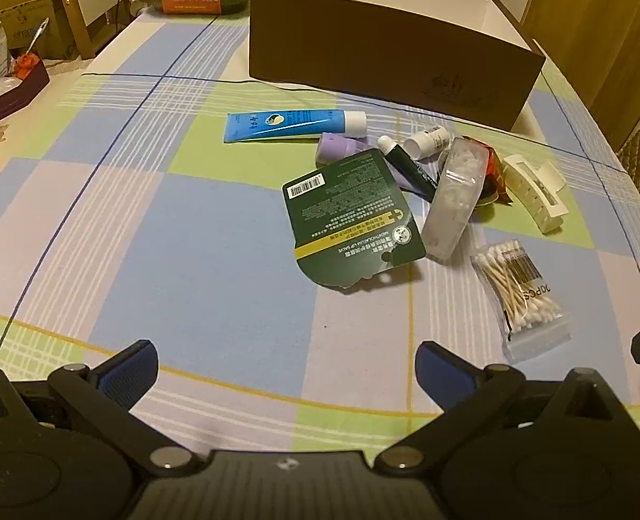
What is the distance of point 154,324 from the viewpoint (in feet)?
0.804

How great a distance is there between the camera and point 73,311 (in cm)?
23.8

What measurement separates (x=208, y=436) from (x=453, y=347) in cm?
17.5

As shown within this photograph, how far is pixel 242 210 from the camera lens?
0.311 meters

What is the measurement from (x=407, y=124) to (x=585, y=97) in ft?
2.644

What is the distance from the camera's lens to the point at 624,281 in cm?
32.6

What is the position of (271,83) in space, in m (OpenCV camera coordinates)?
(-0.055, -0.207, 0.428)

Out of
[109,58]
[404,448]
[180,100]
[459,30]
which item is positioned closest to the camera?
[404,448]

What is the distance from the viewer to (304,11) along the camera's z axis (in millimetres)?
354

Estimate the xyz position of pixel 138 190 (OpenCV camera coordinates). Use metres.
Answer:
(-0.154, -0.060, 0.309)

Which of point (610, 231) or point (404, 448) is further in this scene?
point (610, 231)

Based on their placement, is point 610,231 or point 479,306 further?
point 610,231

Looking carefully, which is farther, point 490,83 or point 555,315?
point 490,83

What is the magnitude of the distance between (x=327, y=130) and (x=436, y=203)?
149mm

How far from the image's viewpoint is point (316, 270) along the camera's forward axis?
283 mm

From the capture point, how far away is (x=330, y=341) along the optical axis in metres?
0.257

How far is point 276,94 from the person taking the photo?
16.31 inches

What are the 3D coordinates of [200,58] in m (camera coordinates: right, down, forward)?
(-0.152, -0.263, 0.450)

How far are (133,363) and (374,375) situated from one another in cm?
17.1

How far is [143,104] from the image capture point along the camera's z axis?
382 millimetres

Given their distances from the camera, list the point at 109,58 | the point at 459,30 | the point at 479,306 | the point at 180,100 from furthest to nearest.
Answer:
the point at 109,58
the point at 180,100
the point at 459,30
the point at 479,306

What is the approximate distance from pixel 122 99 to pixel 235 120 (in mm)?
147

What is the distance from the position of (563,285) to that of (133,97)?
491mm
